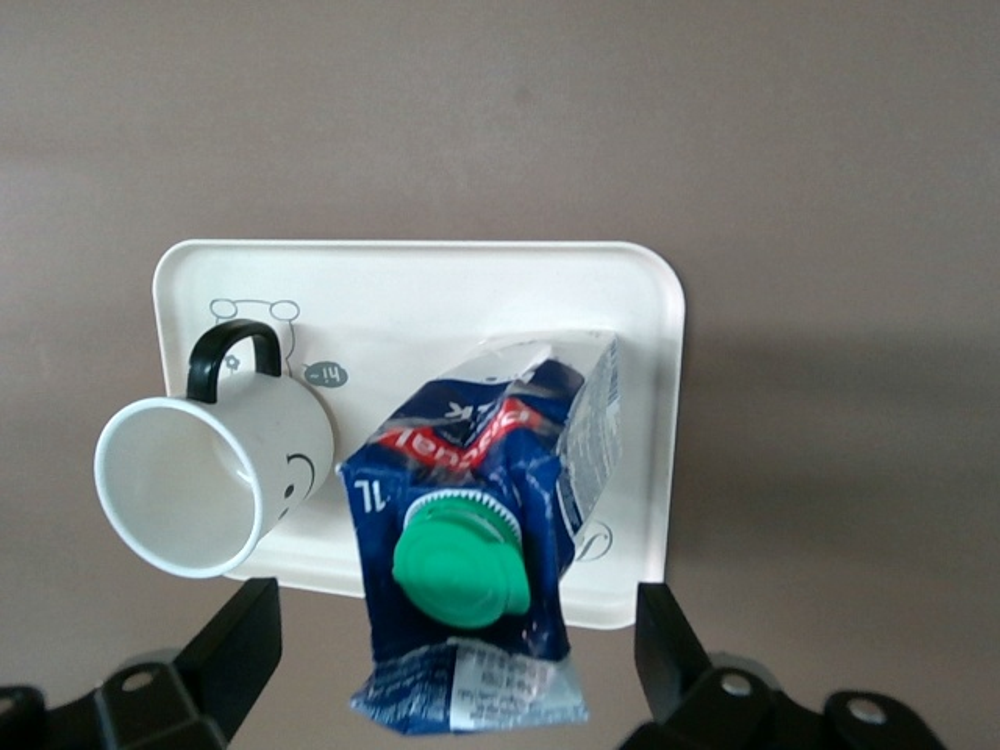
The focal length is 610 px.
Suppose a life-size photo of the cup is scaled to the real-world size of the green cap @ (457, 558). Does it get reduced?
yes
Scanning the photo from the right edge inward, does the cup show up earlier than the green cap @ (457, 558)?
no
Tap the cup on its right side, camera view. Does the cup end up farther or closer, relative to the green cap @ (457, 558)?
farther
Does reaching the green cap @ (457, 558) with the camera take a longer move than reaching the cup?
no
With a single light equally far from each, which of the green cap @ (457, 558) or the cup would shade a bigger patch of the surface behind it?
the cup
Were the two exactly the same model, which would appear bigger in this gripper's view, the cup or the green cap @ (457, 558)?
the green cap
